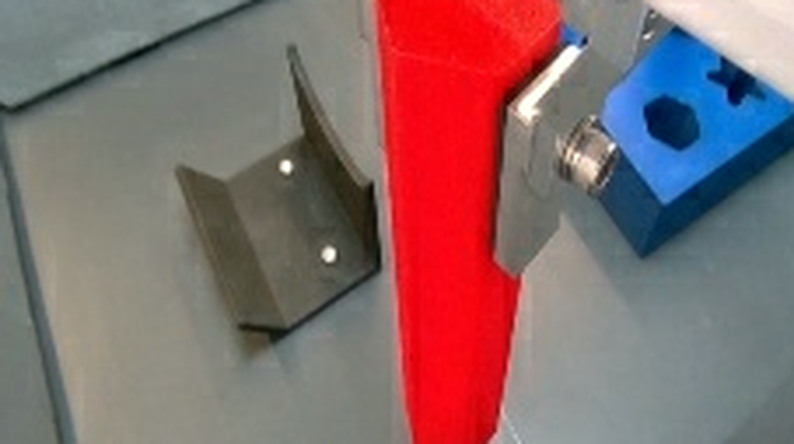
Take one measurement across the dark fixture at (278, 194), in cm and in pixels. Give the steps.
Physical size ≈ 11.1 cm
Opposite edges: (199, 239), (348, 155)
Size in pixels = sqrt((348 - 199)^2 + (239 - 155)^2) = 171 px
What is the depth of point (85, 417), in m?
0.36
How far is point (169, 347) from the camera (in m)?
0.38
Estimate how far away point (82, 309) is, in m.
0.39
